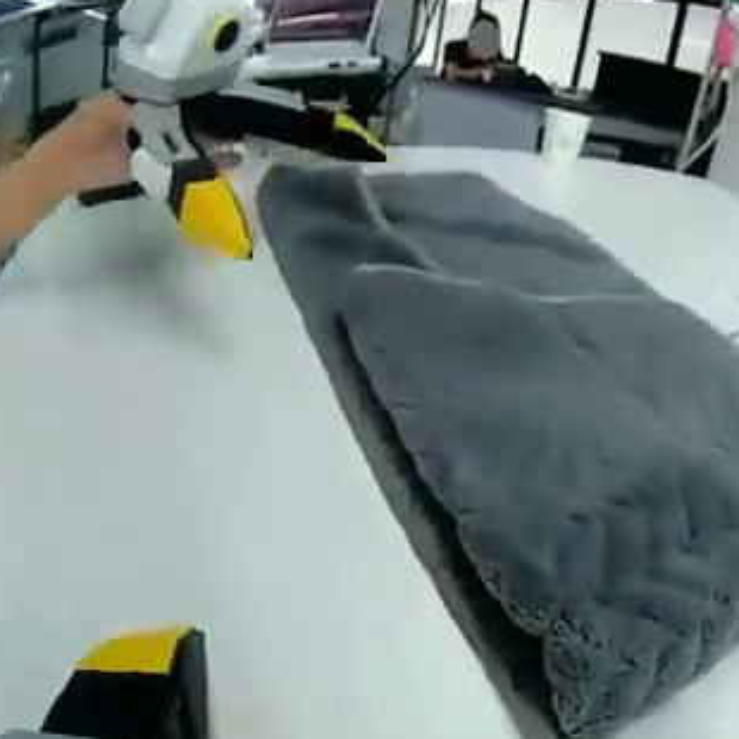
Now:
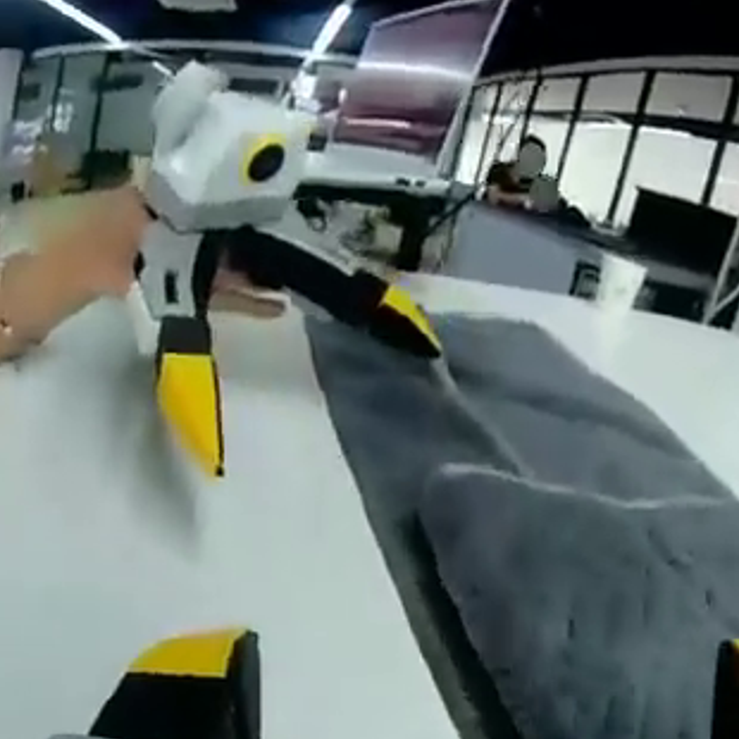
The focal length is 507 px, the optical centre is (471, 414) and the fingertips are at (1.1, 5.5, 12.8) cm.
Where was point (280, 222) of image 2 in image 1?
[238, 85]
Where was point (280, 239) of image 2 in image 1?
[240, 97]
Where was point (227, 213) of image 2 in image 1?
[198, 83]
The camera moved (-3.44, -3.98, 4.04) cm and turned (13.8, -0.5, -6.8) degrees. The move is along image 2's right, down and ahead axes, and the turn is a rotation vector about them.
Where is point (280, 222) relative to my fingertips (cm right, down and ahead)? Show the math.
Same point in image 1: (238, 85)
Lens distortion: too large to triangulate
Estimated depth ≈ 27.1 cm
Right of the camera ≈ -11.4 cm
Down from the camera ≈ -11.5 cm
From the fingertips = (right, down, depth) - fingertips = (-11.4, -11.5, 27.1) - (1.1, 5.5, 12.8) = (-12.5, -17.0, 14.3) cm
Would the fingertips close on that exact spot? no
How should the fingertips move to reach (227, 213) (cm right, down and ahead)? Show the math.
Same point in image 1: (198, 83)
Lens distortion: too large to triangulate
Estimated depth ≈ 22.5 cm
Right of the camera ≈ -12.6 cm
Down from the camera ≈ -10.4 cm
From the fingertips = (right, down, depth) - fingertips = (-12.6, -10.4, 22.5) - (1.1, 5.5, 12.8) = (-13.7, -15.9, 9.7) cm
Would the fingertips close on that exact spot? no
